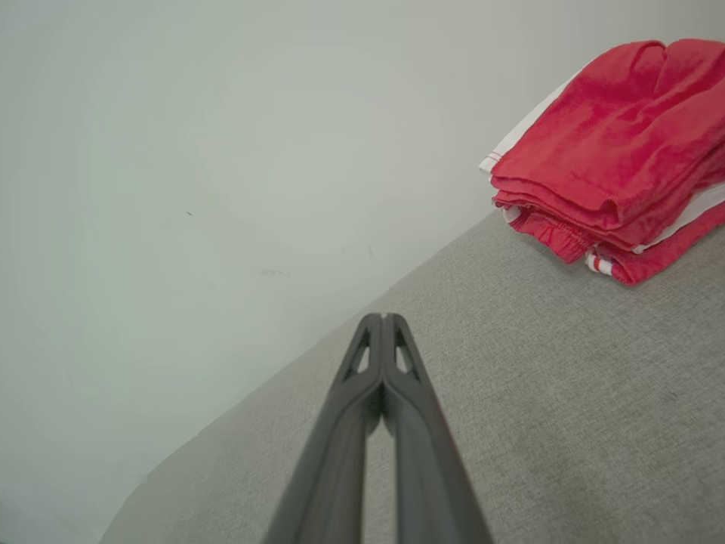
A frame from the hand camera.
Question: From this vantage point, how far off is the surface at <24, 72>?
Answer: approx. 57.2 centimetres

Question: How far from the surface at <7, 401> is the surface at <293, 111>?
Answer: approx. 88.7 centimetres

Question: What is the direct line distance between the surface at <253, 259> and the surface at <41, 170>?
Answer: approx. 35.8 centimetres

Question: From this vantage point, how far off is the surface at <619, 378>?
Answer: approx. 17.3 centimetres

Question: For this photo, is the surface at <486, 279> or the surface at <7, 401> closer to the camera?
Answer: the surface at <486, 279>

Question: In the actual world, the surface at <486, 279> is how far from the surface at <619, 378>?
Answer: approx. 14.9 centimetres

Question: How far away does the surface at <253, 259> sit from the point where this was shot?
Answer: approx. 67.5 centimetres

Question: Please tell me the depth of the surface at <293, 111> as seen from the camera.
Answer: approx. 58.2 centimetres

